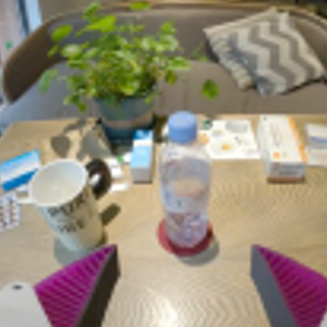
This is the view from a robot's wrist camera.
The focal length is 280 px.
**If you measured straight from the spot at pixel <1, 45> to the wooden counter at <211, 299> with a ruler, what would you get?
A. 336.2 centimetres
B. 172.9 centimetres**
B

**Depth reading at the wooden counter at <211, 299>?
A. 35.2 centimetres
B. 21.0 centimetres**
A

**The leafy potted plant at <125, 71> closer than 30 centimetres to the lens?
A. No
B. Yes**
A

